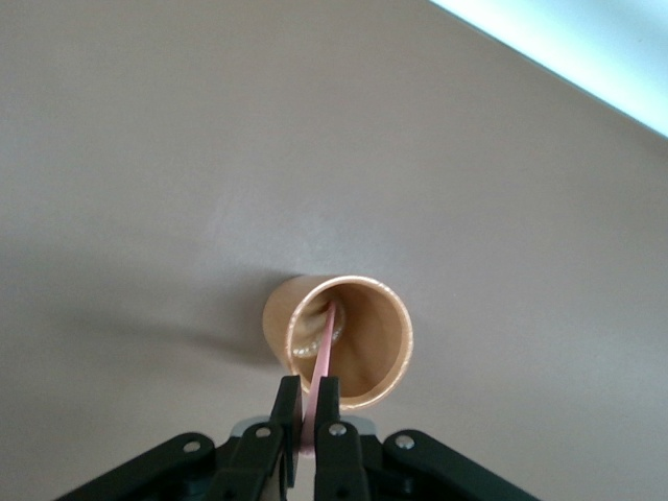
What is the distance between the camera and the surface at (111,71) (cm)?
31.3 cm.
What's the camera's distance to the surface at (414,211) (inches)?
Close to 15.0 in.
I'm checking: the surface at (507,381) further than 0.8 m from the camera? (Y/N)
N.
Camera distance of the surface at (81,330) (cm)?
Its depth is about 30.1 cm.
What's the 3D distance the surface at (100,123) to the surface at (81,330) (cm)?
About 15.9 cm, straight-line.
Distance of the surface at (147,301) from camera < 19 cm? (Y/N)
N.
